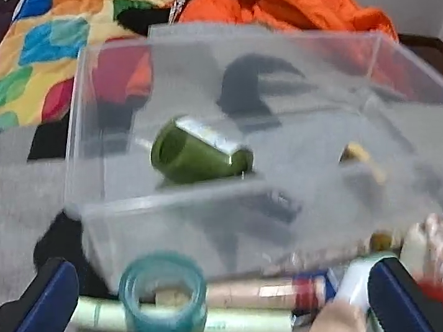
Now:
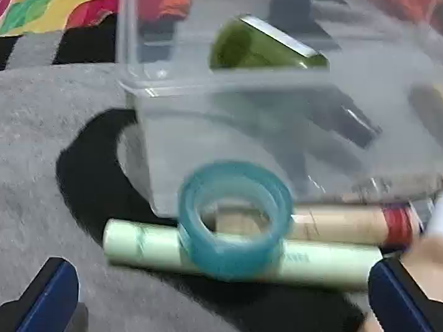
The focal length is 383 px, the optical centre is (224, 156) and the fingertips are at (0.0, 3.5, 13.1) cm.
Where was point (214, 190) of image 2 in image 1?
[151, 275]
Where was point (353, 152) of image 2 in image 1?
[280, 229]
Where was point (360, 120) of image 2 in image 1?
[283, 202]
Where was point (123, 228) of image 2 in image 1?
[84, 304]
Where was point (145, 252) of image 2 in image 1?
[100, 322]
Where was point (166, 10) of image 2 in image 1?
[131, 91]
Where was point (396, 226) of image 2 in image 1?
[304, 294]
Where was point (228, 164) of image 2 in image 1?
[159, 256]
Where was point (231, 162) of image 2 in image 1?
[161, 255]
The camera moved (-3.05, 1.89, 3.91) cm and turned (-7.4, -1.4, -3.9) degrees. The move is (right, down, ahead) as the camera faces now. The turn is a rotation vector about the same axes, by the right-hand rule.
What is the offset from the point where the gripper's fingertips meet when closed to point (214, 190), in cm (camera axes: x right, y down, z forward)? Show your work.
Match in image 1: (151, 275)
Lens distortion: too large to triangulate
Estimated depth ≈ 13.3 cm
Right of the camera = (x - centre x) * depth / focal length = (214 - 224) * 13.3 / 383 = -0.3 cm
Down from the camera = (y - centre y) * depth / focal length = (190 - 156) * 13.3 / 383 = 1.2 cm
Offset = (right, down, depth) - fingertips = (-0.3, 1.2, 13.3) - (0.0, 3.5, 13.1) = (-0.3, -2.3, 0.2) cm
Between the fingers? no
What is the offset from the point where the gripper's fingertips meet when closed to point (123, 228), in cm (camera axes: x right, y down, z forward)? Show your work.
Match in image 1: (84, 304)
Lens distortion: too large to triangulate
Estimated depth ≈ 13.8 cm
Right of the camera ≈ -3.8 cm
Down from the camera ≈ 2.7 cm
Offset = (right, down, depth) - fingertips = (-3.8, 2.7, 13.8) - (0.0, 3.5, 13.1) = (-3.8, -0.8, 0.7) cm
Between the fingers? maybe
